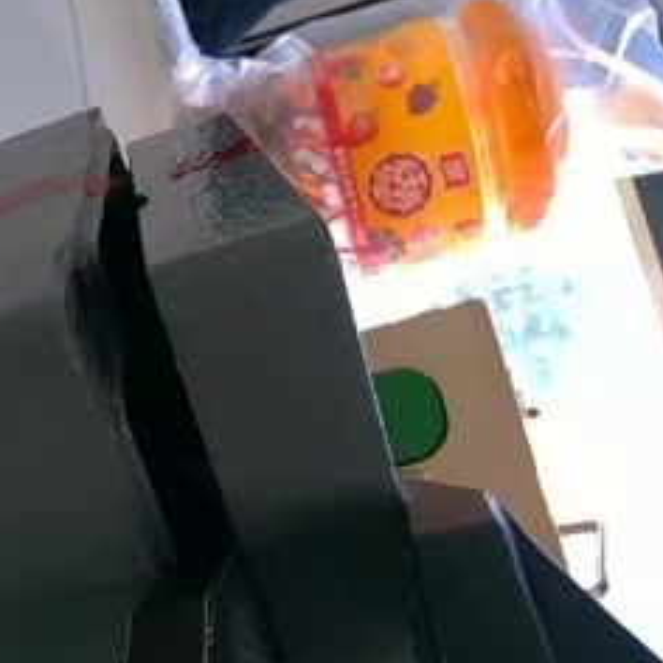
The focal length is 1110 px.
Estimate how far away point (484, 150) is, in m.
0.546
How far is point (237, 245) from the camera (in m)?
0.086
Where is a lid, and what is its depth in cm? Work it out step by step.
Position in the image: (276, 493)
Edges: (234, 525), (394, 471)
Span in pixels = √((394 − 234)² + (525 − 471)²) = 169 px
True span ≈ 1.4 cm
Depth = focal length × true span / span in pixels = 1110 × 1.4 / 169 = 9.2 cm
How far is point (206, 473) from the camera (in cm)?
9.8
